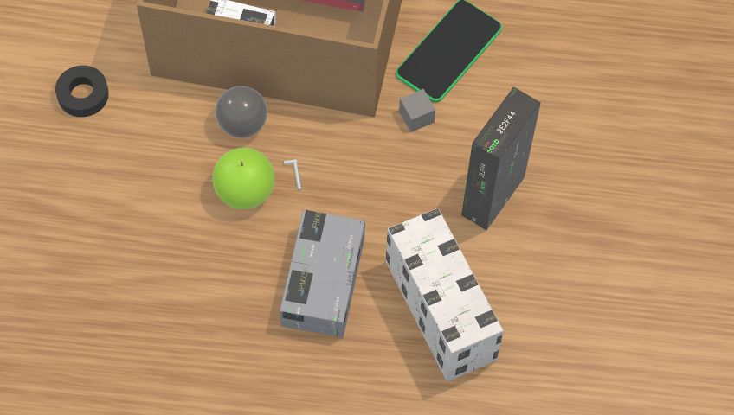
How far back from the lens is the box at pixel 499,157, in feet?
The scene depth at the box at pixel 499,157 is 6.3 feet.

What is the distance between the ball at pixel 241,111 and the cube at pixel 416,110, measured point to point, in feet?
The real-world distance between the ball at pixel 241,111 and the cube at pixel 416,110 is approximately 0.7 feet.

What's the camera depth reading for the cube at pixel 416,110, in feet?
In this image, the depth of the cube at pixel 416,110 is roughly 7.0 feet.

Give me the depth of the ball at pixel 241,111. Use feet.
The ball at pixel 241,111 is at a depth of 6.9 feet.

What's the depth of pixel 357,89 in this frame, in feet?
The distance between the lens and pixel 357,89 is 6.9 feet.

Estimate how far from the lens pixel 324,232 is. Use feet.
Relative to the camera, pixel 324,232 sits at a depth of 6.7 feet.

